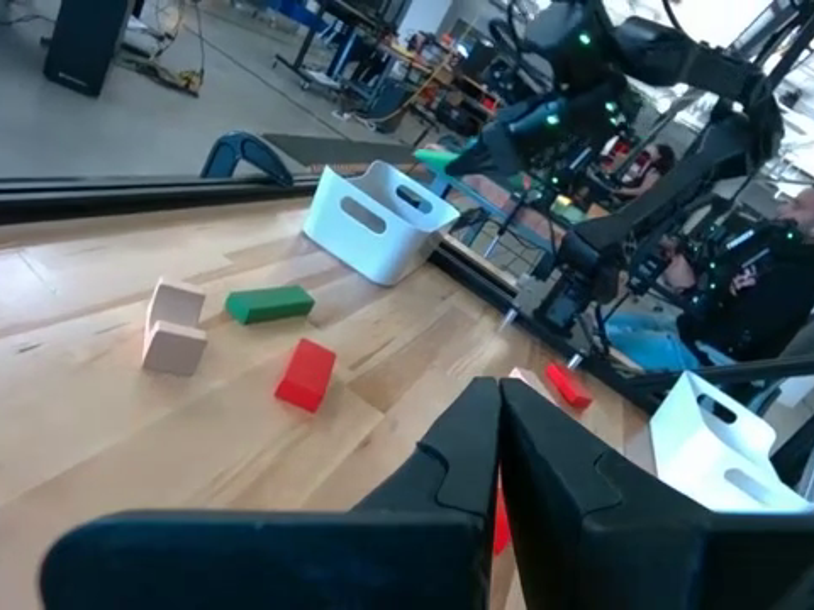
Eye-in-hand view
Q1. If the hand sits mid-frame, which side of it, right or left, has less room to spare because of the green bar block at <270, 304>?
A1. Left

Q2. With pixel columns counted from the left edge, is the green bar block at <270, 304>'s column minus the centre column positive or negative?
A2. Negative

